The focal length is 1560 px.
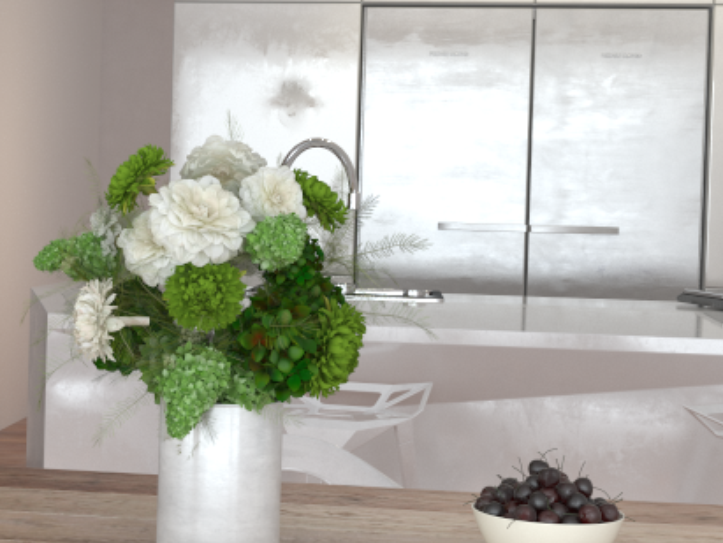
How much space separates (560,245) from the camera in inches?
207

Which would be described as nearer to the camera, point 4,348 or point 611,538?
point 611,538

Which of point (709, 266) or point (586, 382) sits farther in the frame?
point (709, 266)

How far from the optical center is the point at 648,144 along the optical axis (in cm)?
524

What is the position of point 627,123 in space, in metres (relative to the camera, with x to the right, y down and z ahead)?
(0.86, -0.48, 5.24)

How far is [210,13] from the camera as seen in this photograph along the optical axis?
5.25 m

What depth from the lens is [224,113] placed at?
5261 mm

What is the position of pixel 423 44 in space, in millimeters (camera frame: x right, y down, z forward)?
(201, -755, 5247)

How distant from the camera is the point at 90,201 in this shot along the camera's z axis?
31.8ft

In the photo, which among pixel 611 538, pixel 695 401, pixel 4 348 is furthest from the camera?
pixel 4 348

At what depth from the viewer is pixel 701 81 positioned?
523cm

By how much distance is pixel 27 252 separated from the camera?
807cm

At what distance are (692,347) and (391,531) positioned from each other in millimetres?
1639

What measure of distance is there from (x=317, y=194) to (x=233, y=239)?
5.1 inches

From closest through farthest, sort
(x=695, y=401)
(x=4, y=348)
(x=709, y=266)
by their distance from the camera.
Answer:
1. (x=695, y=401)
2. (x=709, y=266)
3. (x=4, y=348)

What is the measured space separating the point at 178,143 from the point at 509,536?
153 inches

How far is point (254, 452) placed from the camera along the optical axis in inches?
63.1

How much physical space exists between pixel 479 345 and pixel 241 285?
1814mm

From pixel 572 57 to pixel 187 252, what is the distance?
3.86 m

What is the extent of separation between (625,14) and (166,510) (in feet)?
12.9

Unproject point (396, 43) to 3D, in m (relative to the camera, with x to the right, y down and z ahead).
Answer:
(0.11, -0.76, 5.25)

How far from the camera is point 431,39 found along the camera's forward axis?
207 inches
